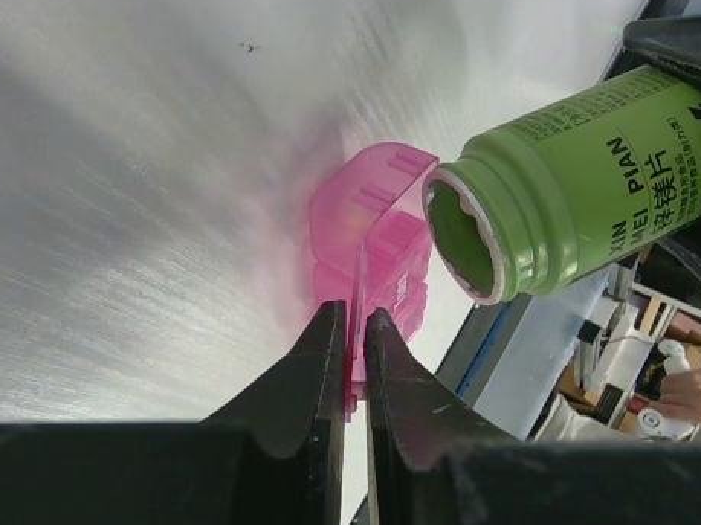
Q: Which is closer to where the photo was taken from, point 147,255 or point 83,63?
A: point 83,63
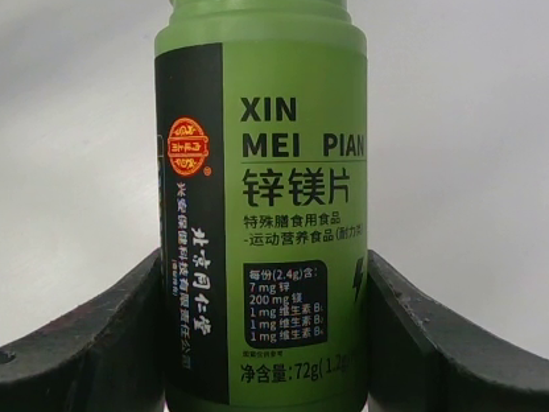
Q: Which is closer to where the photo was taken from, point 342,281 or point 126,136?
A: point 342,281
